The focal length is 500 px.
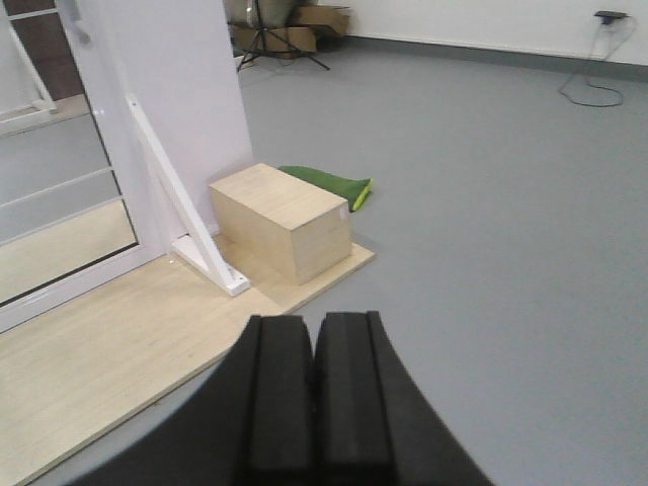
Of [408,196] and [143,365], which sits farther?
[408,196]

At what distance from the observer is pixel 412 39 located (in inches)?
153.05

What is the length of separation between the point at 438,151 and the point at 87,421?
1823mm

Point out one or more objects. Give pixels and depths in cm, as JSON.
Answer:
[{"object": "slanted brace", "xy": [187, 217], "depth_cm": 156.7}]

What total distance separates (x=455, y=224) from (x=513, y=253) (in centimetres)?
24.8

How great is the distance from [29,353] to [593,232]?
1795 millimetres

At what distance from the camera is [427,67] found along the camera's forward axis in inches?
143.41

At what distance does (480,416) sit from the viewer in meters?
1.126

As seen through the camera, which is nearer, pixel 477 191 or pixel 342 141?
pixel 477 191

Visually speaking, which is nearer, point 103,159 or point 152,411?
point 152,411

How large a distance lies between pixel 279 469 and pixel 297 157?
2458 millimetres

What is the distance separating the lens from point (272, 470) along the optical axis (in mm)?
85

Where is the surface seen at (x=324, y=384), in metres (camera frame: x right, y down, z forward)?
(0.002, 0.035, 0.107)

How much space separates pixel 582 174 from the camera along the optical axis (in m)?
2.039

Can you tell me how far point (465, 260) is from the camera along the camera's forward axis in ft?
5.343

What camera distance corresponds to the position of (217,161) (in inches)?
72.50

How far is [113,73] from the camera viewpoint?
59.85 inches

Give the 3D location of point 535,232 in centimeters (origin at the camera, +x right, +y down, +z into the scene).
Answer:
(75.5, 3.7, 172.1)
